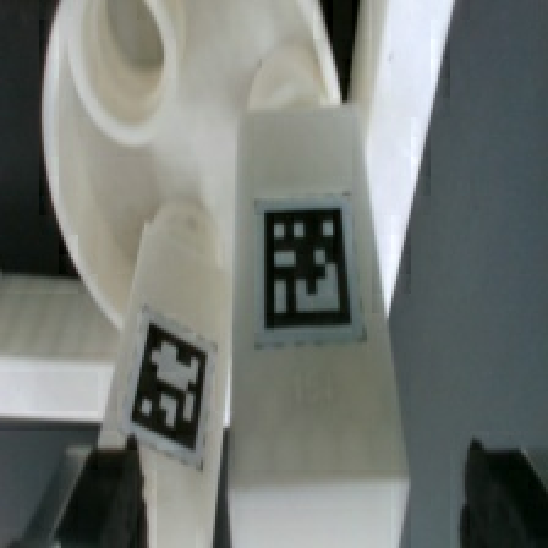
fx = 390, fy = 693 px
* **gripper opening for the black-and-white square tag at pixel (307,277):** 2.4 cm.
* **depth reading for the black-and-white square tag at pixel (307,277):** 9.3 cm.
